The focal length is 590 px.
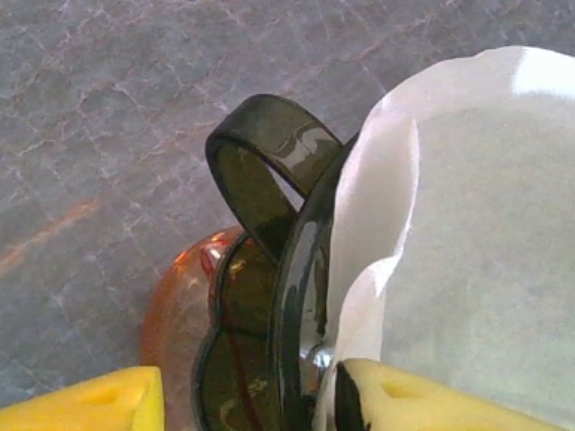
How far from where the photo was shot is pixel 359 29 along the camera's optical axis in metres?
0.31

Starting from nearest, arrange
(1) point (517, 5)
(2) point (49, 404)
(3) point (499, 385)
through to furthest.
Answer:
(2) point (49, 404) → (3) point (499, 385) → (1) point (517, 5)

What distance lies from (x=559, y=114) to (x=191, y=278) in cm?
16.7

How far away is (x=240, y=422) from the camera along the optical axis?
0.527 ft

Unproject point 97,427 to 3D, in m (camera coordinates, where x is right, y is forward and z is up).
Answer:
(-0.023, 0.070, -0.025)

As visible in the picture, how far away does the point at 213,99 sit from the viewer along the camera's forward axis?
0.887ft

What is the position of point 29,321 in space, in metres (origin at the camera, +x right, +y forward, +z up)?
(-0.101, 0.224, -0.041)

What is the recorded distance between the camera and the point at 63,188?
23.7 cm

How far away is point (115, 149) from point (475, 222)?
0.553 feet

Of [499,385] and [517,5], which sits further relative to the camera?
[517,5]

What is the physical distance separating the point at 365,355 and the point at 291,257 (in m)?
0.02

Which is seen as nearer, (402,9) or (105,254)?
(105,254)

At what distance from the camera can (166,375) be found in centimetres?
23.5

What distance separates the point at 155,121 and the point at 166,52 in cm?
3.4

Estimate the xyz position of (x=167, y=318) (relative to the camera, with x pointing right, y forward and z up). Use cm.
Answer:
(-4.9, 24.1, -4.2)

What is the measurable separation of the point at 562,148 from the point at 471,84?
29 mm

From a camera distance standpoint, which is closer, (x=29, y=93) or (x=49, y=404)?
(x=49, y=404)

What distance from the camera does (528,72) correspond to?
0.353 ft

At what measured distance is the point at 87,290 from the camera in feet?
0.77

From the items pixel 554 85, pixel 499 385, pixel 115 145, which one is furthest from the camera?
pixel 115 145

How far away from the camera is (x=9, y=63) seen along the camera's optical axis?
236mm

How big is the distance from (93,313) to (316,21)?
18.1 centimetres

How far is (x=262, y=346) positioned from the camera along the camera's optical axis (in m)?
0.17
